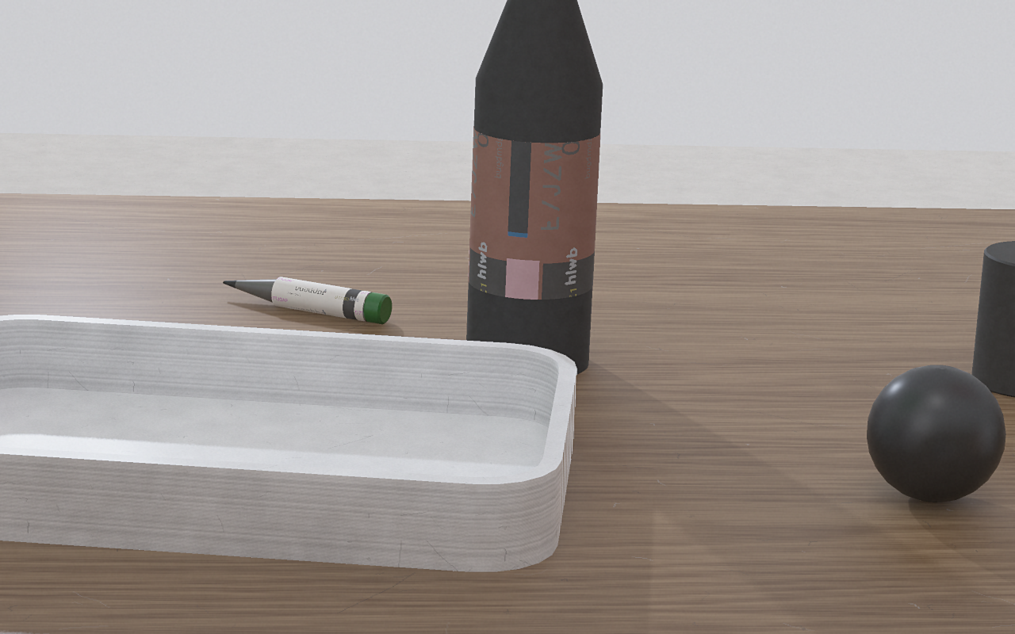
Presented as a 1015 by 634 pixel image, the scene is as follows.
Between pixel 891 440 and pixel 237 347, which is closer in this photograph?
pixel 891 440

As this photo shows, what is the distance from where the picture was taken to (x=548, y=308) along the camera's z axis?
3.568ft

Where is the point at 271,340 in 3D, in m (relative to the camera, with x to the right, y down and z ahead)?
(-0.105, 0.010, 1.034)

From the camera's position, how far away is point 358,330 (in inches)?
45.78

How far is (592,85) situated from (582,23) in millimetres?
30

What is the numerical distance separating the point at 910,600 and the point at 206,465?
0.27 m

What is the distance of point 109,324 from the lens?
40.86 inches

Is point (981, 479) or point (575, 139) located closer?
point (981, 479)

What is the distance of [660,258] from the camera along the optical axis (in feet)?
4.33

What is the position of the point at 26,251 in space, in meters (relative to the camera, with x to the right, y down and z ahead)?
(-0.266, -0.036, 1.282)

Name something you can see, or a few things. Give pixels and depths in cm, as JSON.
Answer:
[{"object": "ball", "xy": [936, 433], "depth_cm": 93.0}]

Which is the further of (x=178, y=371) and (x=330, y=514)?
(x=178, y=371)

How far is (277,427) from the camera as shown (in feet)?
3.31

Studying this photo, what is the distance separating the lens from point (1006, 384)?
1100mm

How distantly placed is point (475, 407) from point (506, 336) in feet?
0.22

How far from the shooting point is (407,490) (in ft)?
2.83

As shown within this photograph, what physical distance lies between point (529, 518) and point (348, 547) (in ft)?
0.23

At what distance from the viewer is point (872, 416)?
3.129 feet
